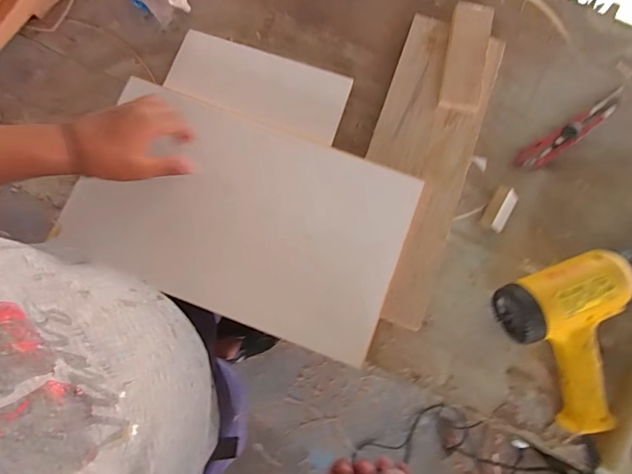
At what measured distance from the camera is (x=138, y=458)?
30.0 centimetres

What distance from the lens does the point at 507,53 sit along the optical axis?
0.59m

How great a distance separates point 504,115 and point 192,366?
520 millimetres

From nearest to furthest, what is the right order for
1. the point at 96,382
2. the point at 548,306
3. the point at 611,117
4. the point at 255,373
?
the point at 96,382, the point at 548,306, the point at 611,117, the point at 255,373

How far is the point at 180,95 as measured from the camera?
53.3 cm

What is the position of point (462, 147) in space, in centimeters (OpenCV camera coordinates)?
(19.5, -11.9, 54.7)

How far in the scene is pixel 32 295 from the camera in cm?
27.6

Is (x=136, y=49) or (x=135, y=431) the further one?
(x=136, y=49)

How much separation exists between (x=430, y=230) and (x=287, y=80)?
0.911 ft

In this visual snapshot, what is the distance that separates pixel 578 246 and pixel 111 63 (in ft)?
2.29

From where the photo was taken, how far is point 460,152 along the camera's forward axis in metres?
0.55

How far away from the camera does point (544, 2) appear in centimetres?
60.5

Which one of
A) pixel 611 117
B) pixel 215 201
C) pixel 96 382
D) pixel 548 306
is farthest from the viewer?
pixel 611 117

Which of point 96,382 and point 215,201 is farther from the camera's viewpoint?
point 215,201

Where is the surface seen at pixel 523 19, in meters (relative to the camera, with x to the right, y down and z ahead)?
(0.304, -0.320, 0.604)

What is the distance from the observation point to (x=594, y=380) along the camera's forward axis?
0.47 metres

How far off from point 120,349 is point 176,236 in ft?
0.71

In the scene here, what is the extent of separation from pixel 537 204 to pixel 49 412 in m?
0.58

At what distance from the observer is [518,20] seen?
0.60 metres

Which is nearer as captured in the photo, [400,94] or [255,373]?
[400,94]

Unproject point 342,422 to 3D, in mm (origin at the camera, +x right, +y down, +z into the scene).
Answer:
(79, 559, 1238)

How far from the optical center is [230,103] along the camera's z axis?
54.1cm

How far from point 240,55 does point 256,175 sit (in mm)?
180
